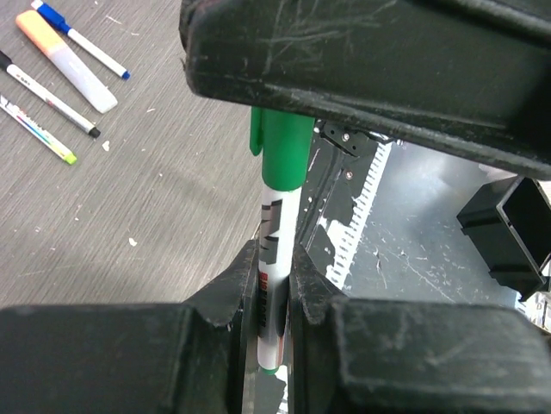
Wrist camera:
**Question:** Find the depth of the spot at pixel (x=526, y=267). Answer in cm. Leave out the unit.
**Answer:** 49.2

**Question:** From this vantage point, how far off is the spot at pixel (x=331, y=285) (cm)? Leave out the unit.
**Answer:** 9.4

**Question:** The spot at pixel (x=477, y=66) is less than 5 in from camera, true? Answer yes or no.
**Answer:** Yes.

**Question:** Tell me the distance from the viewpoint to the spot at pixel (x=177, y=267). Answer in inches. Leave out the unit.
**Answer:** 14.3

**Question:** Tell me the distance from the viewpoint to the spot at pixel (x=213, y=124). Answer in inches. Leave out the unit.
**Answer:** 16.3

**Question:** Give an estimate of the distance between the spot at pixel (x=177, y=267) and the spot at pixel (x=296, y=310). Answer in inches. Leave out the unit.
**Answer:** 12.1

